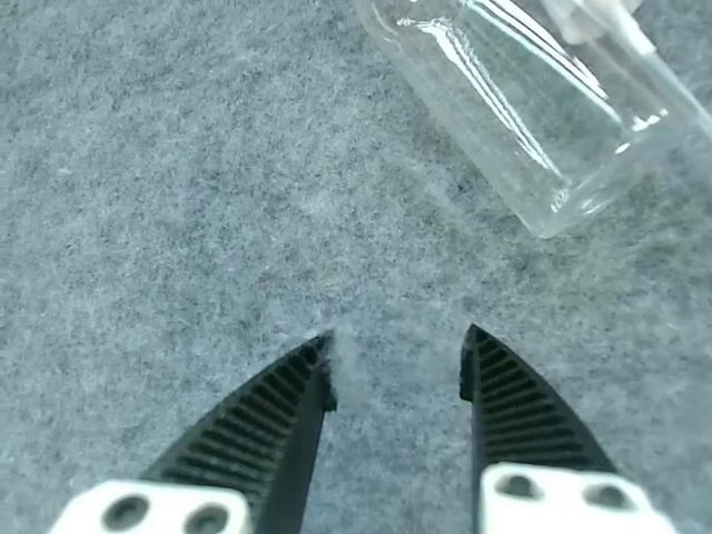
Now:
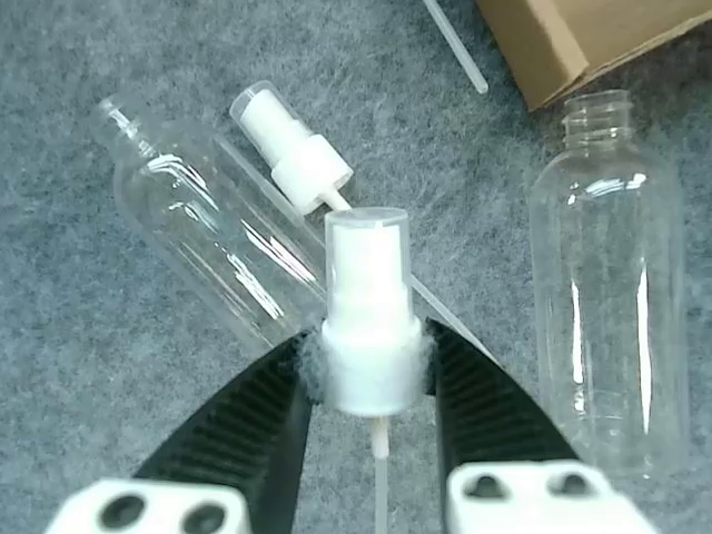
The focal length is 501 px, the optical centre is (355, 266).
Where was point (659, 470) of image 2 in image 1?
out of view
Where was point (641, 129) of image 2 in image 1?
out of view
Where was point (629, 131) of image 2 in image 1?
out of view
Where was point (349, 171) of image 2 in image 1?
out of view
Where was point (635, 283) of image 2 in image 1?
out of view
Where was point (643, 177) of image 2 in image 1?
out of view
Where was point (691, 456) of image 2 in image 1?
out of view
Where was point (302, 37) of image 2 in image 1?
out of view
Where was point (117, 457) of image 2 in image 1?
[256, 334]
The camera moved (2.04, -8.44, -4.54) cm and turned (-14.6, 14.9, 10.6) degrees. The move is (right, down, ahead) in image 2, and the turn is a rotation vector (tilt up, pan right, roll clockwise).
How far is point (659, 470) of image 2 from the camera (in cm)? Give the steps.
In image 1: out of view, so can't triangulate
Depth by eye ≈ 18.2 cm
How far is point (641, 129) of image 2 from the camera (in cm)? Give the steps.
In image 1: out of view, so can't triangulate
Depth by eye ≈ 16.7 cm
